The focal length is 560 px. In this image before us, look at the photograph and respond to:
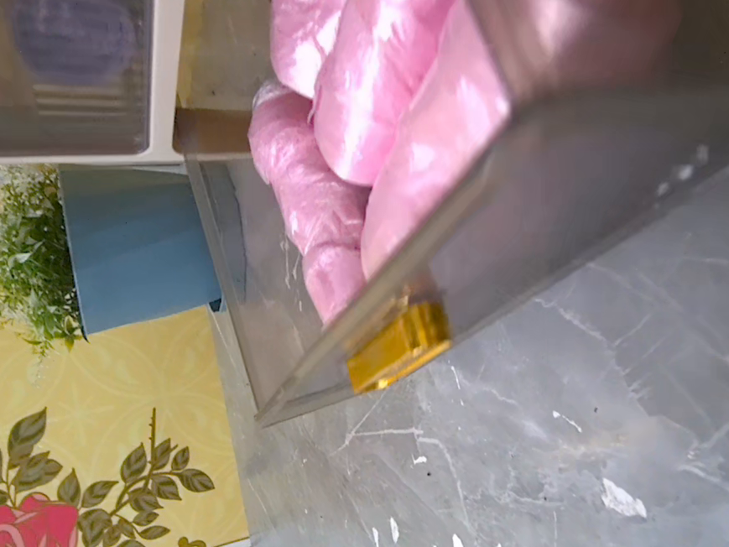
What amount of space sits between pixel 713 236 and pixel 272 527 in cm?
51.3

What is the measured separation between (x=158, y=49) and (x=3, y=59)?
0.139 ft

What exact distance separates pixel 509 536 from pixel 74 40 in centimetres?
20.7

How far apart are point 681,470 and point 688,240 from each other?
0.173ft

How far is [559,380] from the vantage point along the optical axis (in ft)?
0.540

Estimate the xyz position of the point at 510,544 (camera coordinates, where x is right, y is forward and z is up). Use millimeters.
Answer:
(53, 195, -91)

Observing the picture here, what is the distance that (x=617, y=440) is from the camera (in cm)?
14.6

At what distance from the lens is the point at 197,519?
2.336 ft

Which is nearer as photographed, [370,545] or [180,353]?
[370,545]

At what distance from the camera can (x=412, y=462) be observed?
258 mm

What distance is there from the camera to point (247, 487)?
638 millimetres

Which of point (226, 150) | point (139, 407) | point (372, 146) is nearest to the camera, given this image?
point (372, 146)

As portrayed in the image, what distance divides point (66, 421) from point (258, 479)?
0.271 meters

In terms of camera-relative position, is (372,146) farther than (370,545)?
No

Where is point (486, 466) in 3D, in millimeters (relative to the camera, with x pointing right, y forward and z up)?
(47, 204, -67)

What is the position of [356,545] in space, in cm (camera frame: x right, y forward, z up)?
(-0.3, 34.1, -15.6)

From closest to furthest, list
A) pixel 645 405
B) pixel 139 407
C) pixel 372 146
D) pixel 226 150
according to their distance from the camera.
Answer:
pixel 645 405, pixel 372 146, pixel 226 150, pixel 139 407

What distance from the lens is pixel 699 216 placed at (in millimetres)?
119

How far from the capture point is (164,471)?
715mm

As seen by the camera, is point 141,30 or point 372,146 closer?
point 372,146

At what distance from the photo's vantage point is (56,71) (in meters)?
0.191

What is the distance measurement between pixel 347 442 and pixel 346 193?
0.193 meters

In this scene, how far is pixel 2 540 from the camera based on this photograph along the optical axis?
64.7 cm
